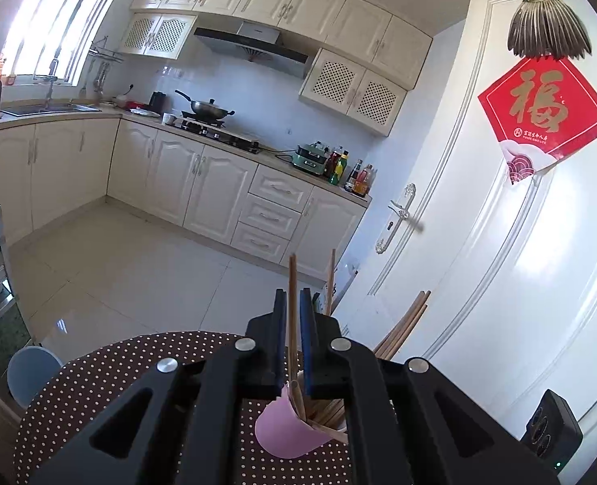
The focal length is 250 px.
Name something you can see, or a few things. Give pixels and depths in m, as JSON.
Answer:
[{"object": "cup", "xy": [287, 433], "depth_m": 0.192}]

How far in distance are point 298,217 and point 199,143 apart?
2.846 ft

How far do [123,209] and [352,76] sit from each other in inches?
82.62

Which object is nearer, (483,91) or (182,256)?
(483,91)

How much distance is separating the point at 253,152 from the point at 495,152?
155.2 centimetres

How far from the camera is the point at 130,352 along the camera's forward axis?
256 millimetres

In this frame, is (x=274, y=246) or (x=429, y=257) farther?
(x=274, y=246)

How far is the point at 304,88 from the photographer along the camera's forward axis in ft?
5.276

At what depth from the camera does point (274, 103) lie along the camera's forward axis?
1876 millimetres

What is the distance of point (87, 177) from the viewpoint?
4.232 ft

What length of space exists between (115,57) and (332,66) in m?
1.963

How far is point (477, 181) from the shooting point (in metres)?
0.476

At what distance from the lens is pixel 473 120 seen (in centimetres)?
50.3

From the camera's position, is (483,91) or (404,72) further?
(404,72)

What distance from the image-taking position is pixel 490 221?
42.0cm

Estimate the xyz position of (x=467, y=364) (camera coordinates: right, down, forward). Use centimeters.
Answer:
(34.3, 24.9, 37.9)

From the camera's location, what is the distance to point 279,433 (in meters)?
0.199

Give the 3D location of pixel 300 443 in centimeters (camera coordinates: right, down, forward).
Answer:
(0.4, 20.1, 19.1)
